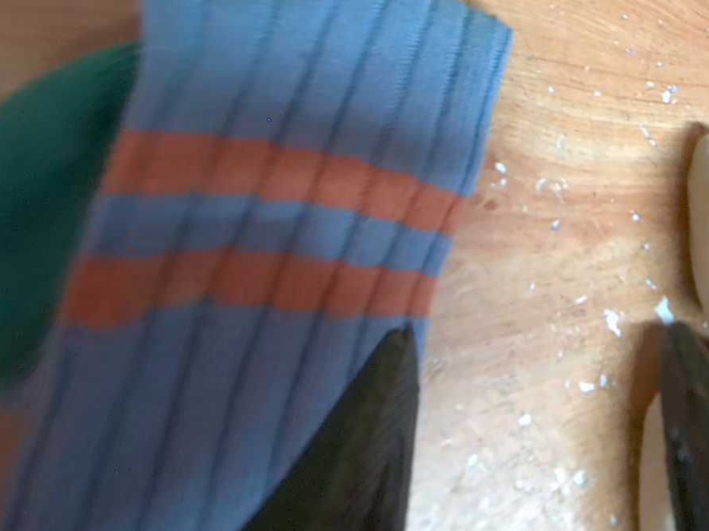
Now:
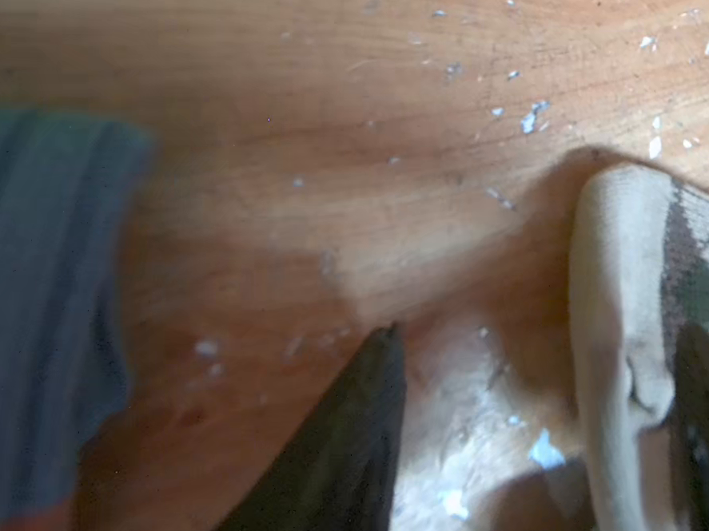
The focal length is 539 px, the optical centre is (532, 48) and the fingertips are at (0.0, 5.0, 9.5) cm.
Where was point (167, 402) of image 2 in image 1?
[481, 190]
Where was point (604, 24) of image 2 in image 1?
out of view
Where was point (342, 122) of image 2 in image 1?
[573, 63]
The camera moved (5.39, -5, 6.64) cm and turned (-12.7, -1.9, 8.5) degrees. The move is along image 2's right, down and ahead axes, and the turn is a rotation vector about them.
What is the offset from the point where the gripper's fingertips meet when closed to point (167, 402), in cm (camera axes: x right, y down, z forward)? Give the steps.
In image 1: (481, 190)
Lens distortion: small
Without the rotation = (481, 190) rotated by (12.7, 1.9, -8.5) degrees = (512, 72)
Shift in x = 512 - 167 = 345 px
Pixels from centre = 512 - 532 = -20 px
Depth = (focal length × move right - pixels from centre × move ahead) / shift = (539 × 5.39 - (-20) × 6.64) / 345 = (2905.21 - (-132.8)) / 345 = 3038.01 / 345 = 8.8 cm
Right of the camera ≈ -6.0 cm
Down from the camera ≈ 5.4 cm
Offset = (right, down, depth) - fingertips = (-6.0, 5.4, 8.8) - (0.0, 5.0, 9.5) = (-6.0, 0.4, -0.7) cm
Between the fingers? no
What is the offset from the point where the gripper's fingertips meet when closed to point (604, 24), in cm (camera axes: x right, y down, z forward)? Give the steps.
In image 1: out of view, so can't triangulate
Depth ≈ 13.5 cm
Right of the camera = (x - centre x) × depth / focal length = (604 - 532) × 13.5 / 539 = 1.8 cm
Down from the camera = (y - centre y) × depth / focal length = (24 - 48) × 13.5 / 539 = -0.6 cm
Offset = (right, down, depth) - fingertips = (1.8, -0.6, 13.5) - (0.0, 5.0, 9.5) = (1.8, -5.6, 4.0) cm
Between the fingers? no
